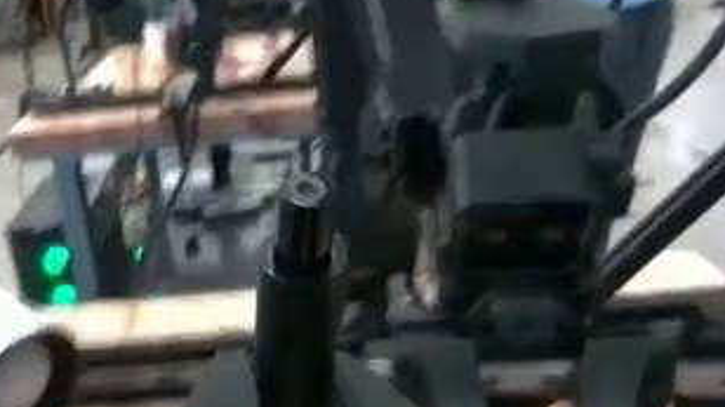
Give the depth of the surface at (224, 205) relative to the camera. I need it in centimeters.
273.3 centimeters
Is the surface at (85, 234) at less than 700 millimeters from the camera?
Nope
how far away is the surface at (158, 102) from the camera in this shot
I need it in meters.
1.640 meters
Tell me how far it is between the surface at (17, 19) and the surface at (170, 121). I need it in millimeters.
4438 millimeters
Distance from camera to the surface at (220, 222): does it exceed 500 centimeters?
Nope
